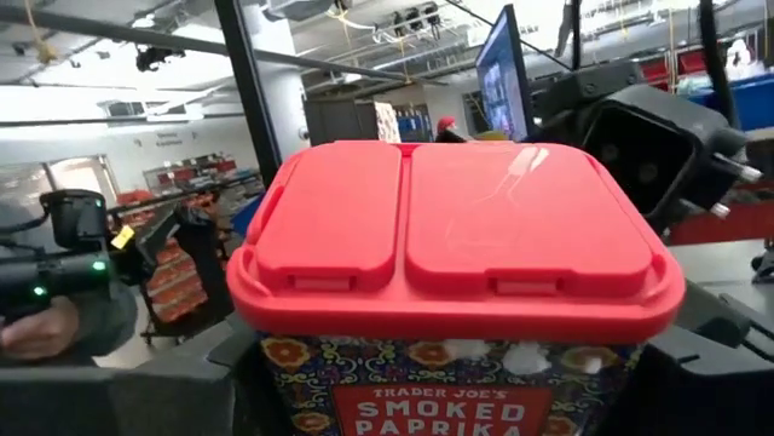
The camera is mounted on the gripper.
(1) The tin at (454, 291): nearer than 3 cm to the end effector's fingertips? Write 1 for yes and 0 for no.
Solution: 0
